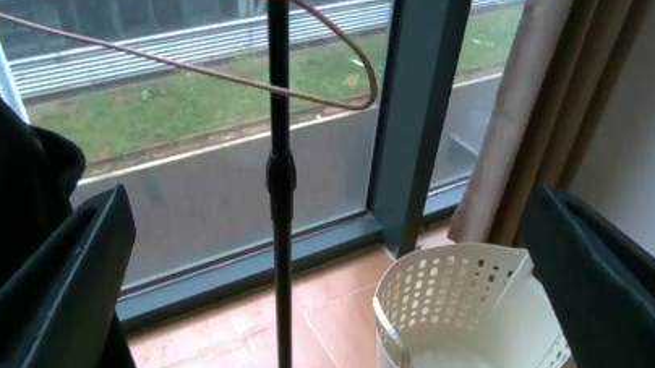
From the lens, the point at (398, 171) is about 142 cm away.
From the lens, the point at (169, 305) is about 132 cm away.
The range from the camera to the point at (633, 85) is 133 cm.
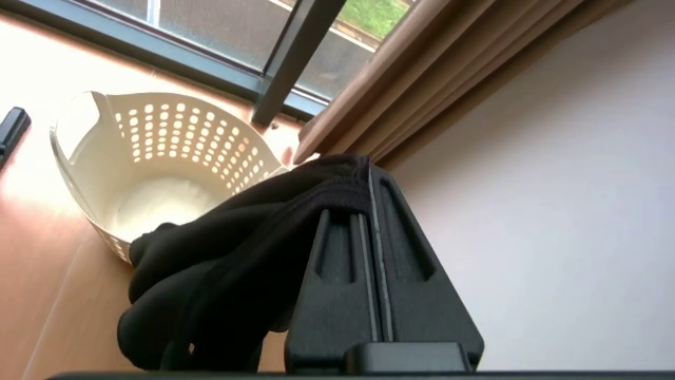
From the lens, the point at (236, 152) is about 86 cm away.
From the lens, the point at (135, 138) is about 78 cm away.
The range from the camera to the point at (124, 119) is 71 cm.
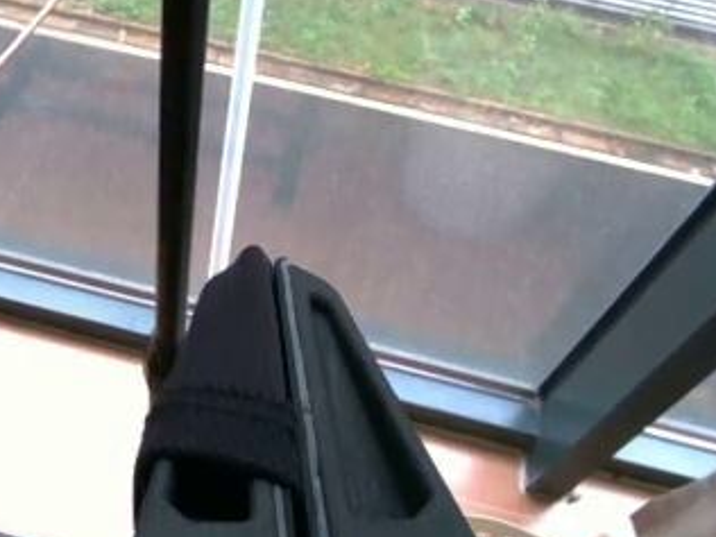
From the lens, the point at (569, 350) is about 138 cm away.
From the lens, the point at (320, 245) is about 125 cm away.
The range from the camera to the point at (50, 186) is 123 cm.
